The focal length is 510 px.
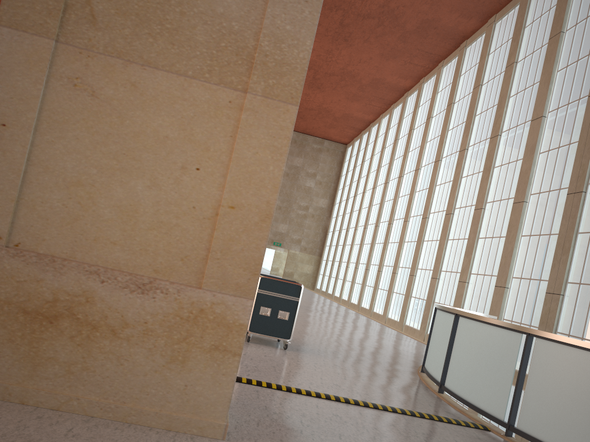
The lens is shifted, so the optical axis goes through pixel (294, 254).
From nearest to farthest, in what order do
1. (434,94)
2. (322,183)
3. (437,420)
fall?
1. (437,420)
2. (434,94)
3. (322,183)

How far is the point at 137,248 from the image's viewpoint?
5.12 meters

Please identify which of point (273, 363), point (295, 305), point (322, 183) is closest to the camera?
point (273, 363)

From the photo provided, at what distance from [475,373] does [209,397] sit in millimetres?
5765

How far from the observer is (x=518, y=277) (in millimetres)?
19706

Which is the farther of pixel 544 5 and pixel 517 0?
pixel 517 0

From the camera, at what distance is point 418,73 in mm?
36535

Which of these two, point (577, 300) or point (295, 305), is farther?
point (577, 300)

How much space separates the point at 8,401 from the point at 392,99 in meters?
41.8

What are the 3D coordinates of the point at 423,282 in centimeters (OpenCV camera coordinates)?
(721, 157, 2869)

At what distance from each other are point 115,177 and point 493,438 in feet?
21.6

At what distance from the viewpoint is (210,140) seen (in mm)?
5212

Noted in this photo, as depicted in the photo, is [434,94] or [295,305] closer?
[295,305]

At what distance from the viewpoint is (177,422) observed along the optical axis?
512cm

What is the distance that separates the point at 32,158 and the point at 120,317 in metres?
1.77

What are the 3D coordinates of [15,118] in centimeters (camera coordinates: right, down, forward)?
(-270, -132, 493)

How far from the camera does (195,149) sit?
5191mm

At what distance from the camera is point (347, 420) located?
274 inches

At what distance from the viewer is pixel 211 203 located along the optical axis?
5217 mm

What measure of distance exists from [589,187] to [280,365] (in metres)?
13.0

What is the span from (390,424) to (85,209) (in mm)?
4993

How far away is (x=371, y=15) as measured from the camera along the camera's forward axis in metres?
30.1

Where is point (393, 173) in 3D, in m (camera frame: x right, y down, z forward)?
(7.60, -6.23, 39.23)
